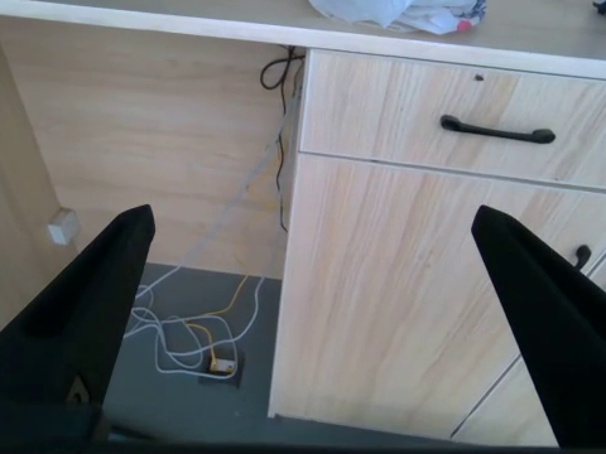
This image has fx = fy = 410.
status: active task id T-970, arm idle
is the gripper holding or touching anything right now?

no, nothing

Tell me the distance from the viewpoint to the spot at pixel (250, 191). Measure in cm.

Measured from the camera, the spot at pixel (250, 191) is 117.5 cm away.

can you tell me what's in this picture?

a robot gripper's two black fingers are in front of a light wooden desk with a drawer and cabinet, with some tangled cables on the dark floor underneath.

I want to know how far the spot at pixel (413, 236) is from the camera. Measure in cm.

The camera sees the spot at pixel (413, 236) at a depth of 61.8 cm.

Between the spot at pixel (414, 395) and the spot at pixel (424, 54), which is at greater depth?

From the camera's viewpoint, the farther of the spot at pixel (414, 395) and the spot at pixel (424, 54) is the spot at pixel (414, 395).

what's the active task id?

T-970

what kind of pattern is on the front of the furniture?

it has a pale wood grain with streaks running mostly up and down.

